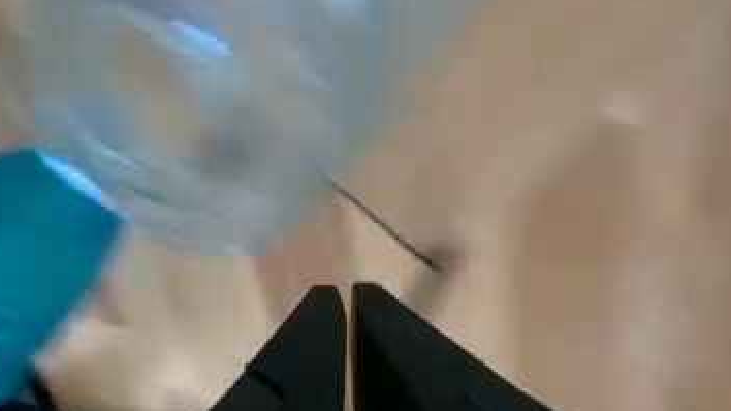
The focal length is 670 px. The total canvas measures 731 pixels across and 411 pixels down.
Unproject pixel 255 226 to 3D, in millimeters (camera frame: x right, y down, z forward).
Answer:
(-43, 8, 256)

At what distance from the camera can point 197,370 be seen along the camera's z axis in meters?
0.323

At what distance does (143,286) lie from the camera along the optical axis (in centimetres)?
30.3

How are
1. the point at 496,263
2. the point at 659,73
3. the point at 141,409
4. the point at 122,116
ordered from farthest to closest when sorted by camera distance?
the point at 141,409 → the point at 122,116 → the point at 496,263 → the point at 659,73

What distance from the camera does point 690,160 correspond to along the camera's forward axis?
7.23 inches

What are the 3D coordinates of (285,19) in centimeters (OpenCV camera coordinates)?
(-2.5, -5.7, 20.3)

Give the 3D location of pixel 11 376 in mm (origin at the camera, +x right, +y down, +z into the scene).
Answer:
(-126, 61, 224)

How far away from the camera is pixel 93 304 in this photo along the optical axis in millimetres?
327

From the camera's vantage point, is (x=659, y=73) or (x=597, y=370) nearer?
(x=659, y=73)

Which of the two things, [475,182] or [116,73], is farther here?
[116,73]

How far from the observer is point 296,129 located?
224 millimetres

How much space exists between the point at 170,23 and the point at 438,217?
0.110 meters

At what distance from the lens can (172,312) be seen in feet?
1.003

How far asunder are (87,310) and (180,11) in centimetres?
18.7

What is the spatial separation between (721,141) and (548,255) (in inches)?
2.28

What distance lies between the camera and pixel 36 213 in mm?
238

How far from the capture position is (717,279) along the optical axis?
0.199 m

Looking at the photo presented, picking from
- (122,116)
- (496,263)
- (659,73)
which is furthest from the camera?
(122,116)

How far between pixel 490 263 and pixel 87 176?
0.162 m

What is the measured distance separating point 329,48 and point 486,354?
12.1 cm

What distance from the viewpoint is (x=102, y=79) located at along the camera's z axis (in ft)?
0.801

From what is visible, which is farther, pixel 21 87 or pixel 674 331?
pixel 21 87

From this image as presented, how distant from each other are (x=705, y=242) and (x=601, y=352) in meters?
0.052
